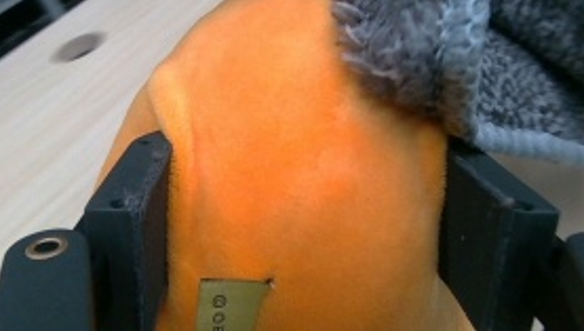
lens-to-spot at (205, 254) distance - 3 in
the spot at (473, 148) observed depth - 4 in
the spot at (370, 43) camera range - 3 in
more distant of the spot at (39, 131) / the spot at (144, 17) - The spot at (144, 17)
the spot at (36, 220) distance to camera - 11 in
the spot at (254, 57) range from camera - 3 in
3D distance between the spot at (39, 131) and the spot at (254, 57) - 12 in
